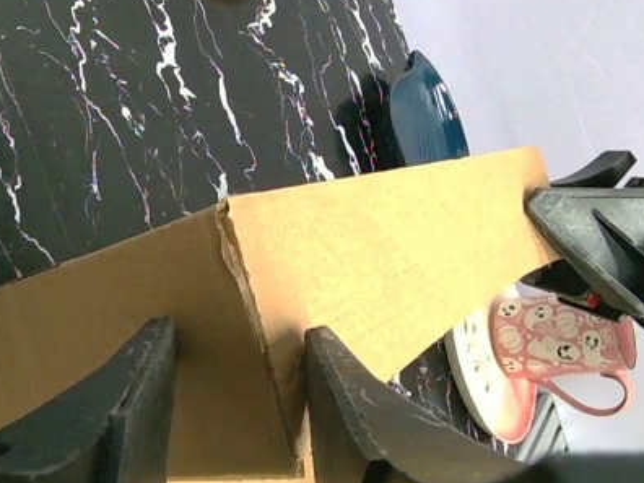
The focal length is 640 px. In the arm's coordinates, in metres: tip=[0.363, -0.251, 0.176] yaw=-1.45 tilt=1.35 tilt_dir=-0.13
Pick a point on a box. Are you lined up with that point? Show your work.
Box: at (384, 257)
Where the gripper would land if lowered vertically: (243, 338)
Error right in the picture ≈ 0.046 m
Error up in the picture ≈ 0.032 m
Picture right, in the arm's axes = (cos(yaw), sin(yaw)) = (cos(-1.45), sin(-1.45)) = (0.121, -0.993)
Picture up, in the arm's axes = (-sin(yaw), cos(yaw)) = (0.993, 0.121)
Move = error right × picture right + error up × picture up = 0.046 × (0.121, -0.993) + 0.032 × (0.993, 0.121) = (0.037, -0.042) m
Goal = tip + move = (0.363, -0.251) + (0.037, -0.042) = (0.400, -0.293) m
Length of the move = √(0.037² + (-0.042)²) = 0.056 m
Lined up (within 0.02 m)? 0.056 ≥ 0.02, so no
